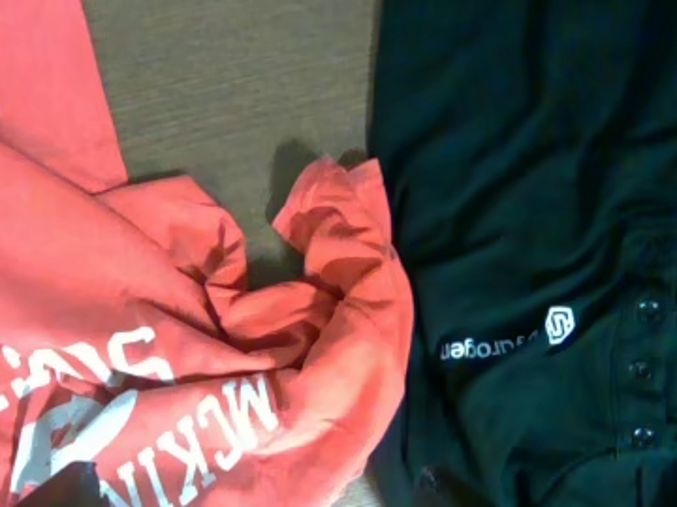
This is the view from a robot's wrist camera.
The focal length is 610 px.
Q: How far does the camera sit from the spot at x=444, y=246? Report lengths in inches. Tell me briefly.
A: Roughly 14.6 inches from the viewpoint.
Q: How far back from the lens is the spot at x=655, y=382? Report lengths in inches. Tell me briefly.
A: 14.9 inches.
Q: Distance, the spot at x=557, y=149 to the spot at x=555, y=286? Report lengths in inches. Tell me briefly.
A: Around 3.2 inches.
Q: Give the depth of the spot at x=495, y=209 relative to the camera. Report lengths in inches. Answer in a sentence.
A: The spot at x=495, y=209 sits about 14.8 inches away.
